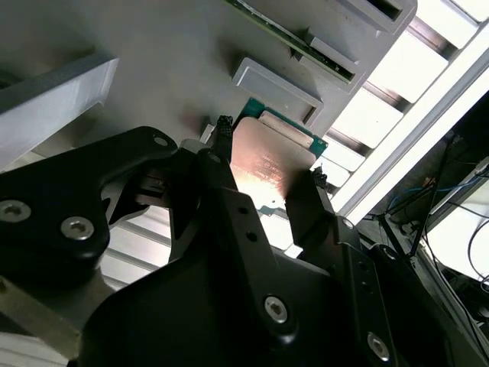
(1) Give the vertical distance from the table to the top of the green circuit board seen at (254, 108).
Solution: 2.8 in.
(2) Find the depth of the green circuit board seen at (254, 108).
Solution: 5.3 in.
